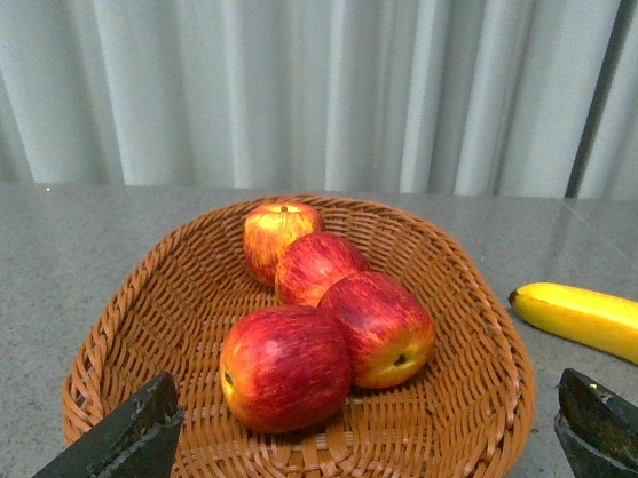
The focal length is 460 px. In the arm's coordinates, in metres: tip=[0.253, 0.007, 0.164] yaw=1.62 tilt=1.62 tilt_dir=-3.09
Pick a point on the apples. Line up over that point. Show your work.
Apples: pixel (288, 366)
Going straight down, the gripper lands: below the image
Gap right in the image: about -0.022 m
Gap up in the image: about 0.103 m
Image right, in the arm's axes = (cos(yaw), sin(yaw)) = (cos(1.62), sin(1.62)) = (-0.049, 0.999)
Image up, in the arm's axes = (-sin(yaw), cos(yaw)) = (-0.999, -0.049)
Move = gap right * image right + gap up * image up = -0.022 * (-0.049, 0.999) + 0.103 * (-0.999, -0.049) = (-0.102, -0.027) m
Goal = tip + move = (0.253, 0.007) + (-0.102, -0.027) = (0.151, -0.020) m
Length of the move = sqrt((-0.102)^2 + (-0.027)^2) = 0.106 m
Lined up to begin with (within 0.02 m)? 0.106 >= 0.02, so no
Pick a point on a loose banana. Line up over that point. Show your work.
Loose banana: pixel (604, 326)
Going straight down, the gripper lands: below the image
Gap right in the image: about 0.204 m
Gap up in the image: about 0.197 m
Image right, in the arm's axes = (cos(yaw), sin(yaw)) = (cos(1.62), sin(1.62)) = (-0.049, 0.999)
Image up, in the arm's axes = (-sin(yaw), cos(yaw)) = (-0.999, -0.049)
Move = gap right * image right + gap up * image up = 0.204 * (-0.049, 0.999) + 0.197 * (-0.999, -0.049) = (-0.207, 0.194) m
Goal = tip + move = (0.253, 0.007) + (-0.207, 0.194) = (0.046, 0.201) m
Length of the move = sqrt((-0.207)^2 + 0.194^2) = 0.284 m
Lined up to begin with (within 0.02 m)? 0.284 >= 0.02, so no
